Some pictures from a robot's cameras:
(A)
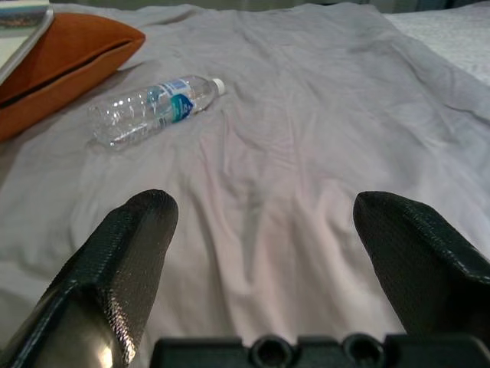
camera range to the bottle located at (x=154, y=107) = 41.2 cm
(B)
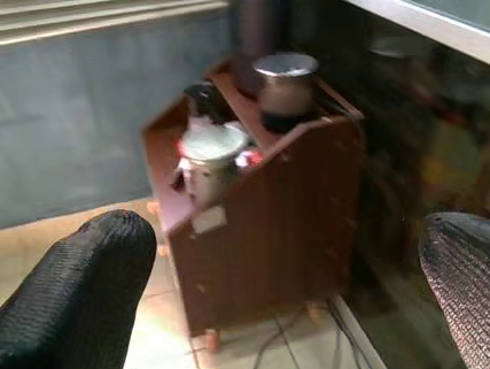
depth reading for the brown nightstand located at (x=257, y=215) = 81.7 cm
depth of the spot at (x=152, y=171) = 95.4 cm
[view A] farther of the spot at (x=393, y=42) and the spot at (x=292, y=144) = The spot at (x=393, y=42)
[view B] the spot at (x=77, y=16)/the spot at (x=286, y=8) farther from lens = The spot at (x=77, y=16)
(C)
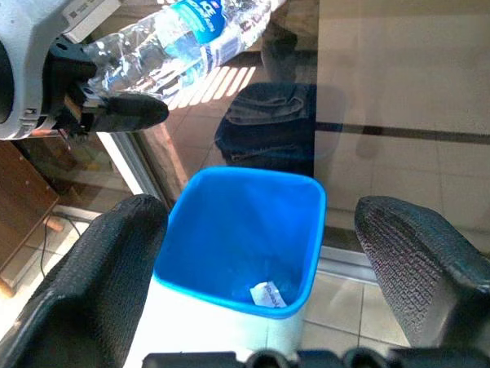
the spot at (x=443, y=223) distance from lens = 7.4 cm
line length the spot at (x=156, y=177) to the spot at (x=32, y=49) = 77.6 cm
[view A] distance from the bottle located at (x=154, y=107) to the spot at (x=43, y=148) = 14.1 cm
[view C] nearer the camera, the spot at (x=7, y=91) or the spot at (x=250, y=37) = The spot at (x=7, y=91)
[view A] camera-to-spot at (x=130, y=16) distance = 96.3 cm
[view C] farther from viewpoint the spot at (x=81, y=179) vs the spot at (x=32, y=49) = The spot at (x=81, y=179)
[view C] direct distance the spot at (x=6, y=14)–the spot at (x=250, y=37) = 19.0 cm
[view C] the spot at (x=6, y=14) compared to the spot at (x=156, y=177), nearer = The spot at (x=6, y=14)
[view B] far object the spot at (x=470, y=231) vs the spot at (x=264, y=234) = The spot at (x=264, y=234)
